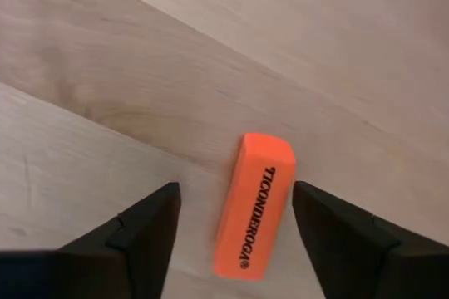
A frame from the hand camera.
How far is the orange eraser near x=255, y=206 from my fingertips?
0.4 in.
